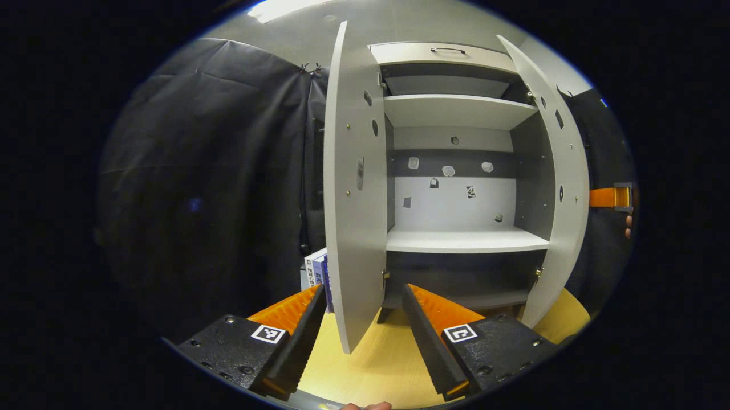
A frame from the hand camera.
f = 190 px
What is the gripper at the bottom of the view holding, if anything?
The gripper is not holding anything, as its jaws are apart and nothing is between them.
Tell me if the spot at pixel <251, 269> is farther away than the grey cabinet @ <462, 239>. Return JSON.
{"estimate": true}
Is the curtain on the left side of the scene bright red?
No, the curtain on the left is black.
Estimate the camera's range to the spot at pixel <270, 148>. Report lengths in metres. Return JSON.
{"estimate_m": 0.653}
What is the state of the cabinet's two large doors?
Both are open.
